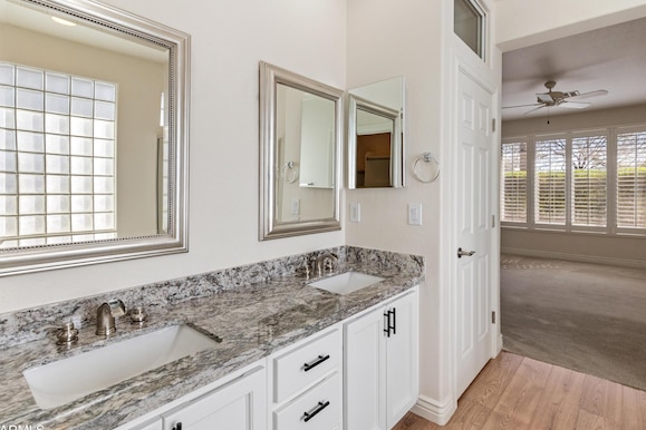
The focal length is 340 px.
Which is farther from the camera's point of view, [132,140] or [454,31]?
[454,31]

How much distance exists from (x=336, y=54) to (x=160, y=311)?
186 cm

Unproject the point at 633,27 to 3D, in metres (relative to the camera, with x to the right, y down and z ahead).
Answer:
(2.77, -1.68, 3.04)

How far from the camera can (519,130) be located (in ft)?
22.5

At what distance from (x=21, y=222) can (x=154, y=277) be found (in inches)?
18.9

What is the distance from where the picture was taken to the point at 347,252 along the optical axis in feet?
7.69

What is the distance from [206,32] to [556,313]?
4125 mm

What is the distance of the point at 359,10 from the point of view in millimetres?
2261

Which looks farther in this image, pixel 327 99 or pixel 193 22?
pixel 327 99

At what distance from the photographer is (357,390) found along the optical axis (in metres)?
1.53

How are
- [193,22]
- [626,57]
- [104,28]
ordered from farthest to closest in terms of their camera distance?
1. [626,57]
2. [193,22]
3. [104,28]

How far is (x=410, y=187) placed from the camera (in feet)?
6.64

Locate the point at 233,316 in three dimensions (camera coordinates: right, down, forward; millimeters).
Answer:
(-344, 394, 1309)

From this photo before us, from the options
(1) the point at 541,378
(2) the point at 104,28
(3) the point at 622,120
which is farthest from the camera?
(3) the point at 622,120

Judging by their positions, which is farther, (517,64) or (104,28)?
(517,64)

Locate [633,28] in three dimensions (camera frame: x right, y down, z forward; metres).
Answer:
(2.79, -1.68, 3.07)

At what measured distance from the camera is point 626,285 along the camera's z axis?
15.5ft

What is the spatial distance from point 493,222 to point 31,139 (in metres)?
2.84

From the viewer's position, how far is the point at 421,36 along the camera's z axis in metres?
1.94

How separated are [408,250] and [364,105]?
0.97 metres

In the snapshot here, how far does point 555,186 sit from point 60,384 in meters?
7.60

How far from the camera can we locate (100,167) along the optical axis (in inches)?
49.1

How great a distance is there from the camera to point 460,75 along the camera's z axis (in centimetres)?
207
